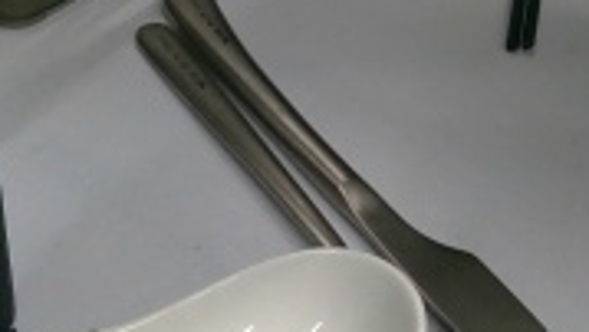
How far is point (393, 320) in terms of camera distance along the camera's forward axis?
0.152 metres

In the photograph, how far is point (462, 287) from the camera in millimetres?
181

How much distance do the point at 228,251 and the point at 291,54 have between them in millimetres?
85

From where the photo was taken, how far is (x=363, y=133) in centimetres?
22.1

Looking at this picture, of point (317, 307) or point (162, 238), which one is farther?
point (162, 238)

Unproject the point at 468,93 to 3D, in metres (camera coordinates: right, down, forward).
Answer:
(0.059, -0.025, 0.240)

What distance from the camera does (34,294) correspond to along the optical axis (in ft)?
0.552

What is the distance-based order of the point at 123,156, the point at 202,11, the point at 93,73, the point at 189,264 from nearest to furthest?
the point at 189,264
the point at 123,156
the point at 93,73
the point at 202,11

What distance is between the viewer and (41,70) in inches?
8.70

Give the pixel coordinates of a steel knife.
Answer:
[419, 274]

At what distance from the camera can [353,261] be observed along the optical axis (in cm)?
16.1

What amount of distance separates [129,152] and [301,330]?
3.02 inches

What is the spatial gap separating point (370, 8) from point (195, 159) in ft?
0.337

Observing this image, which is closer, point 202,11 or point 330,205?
point 330,205

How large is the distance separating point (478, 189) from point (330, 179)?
0.046 m

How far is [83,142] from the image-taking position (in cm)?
20.3

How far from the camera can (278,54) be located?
0.241m

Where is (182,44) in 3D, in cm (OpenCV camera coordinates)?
(-3.7, -4.0, 23.2)
